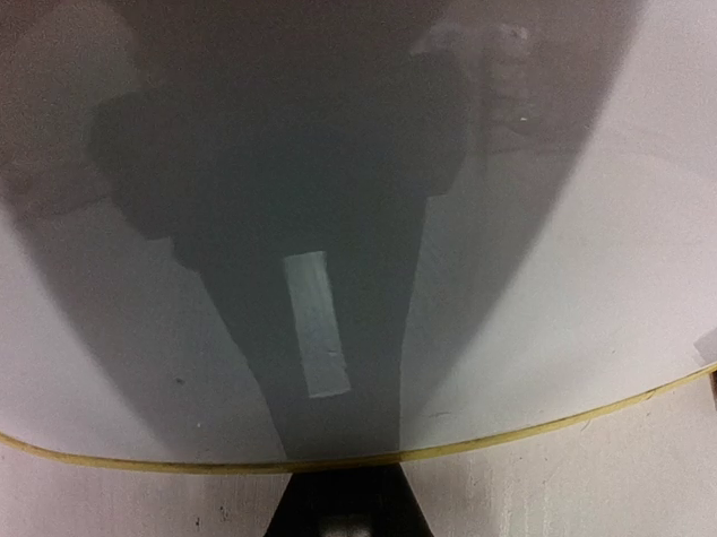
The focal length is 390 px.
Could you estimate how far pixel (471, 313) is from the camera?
6.3cm
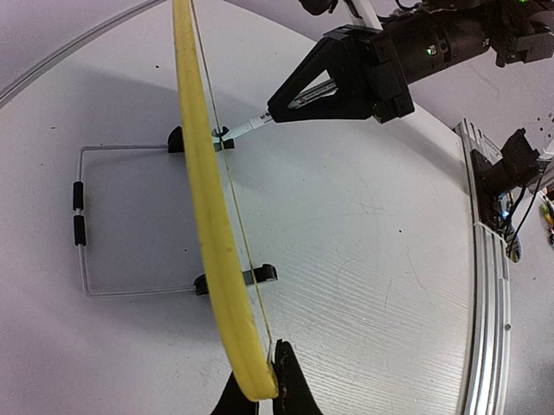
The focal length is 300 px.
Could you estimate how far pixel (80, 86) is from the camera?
31.1cm
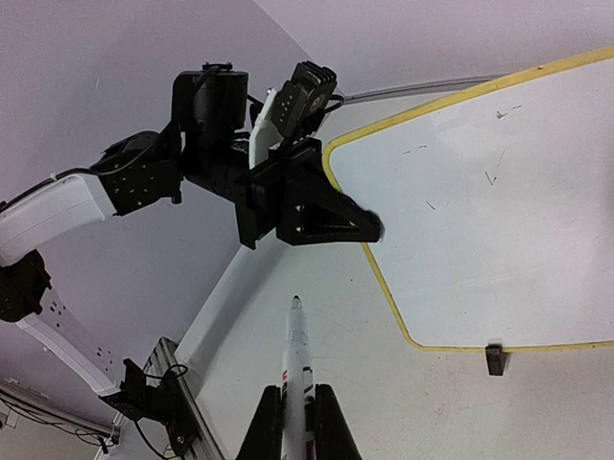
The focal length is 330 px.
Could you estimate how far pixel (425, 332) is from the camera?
27.9cm
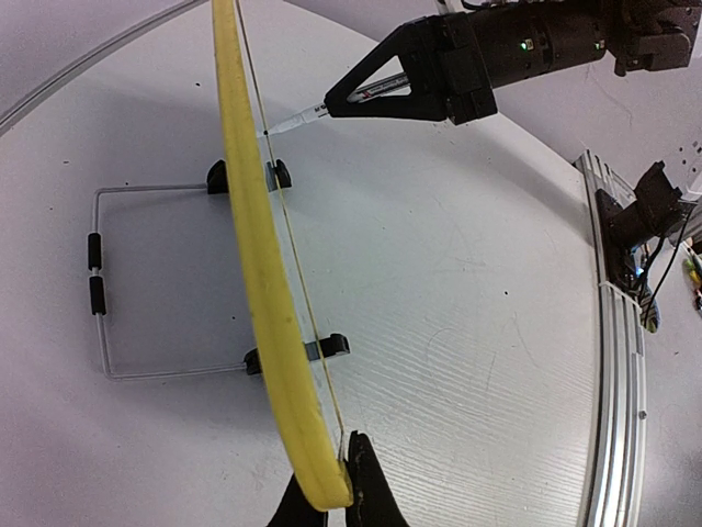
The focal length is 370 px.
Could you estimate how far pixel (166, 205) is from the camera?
28.6cm
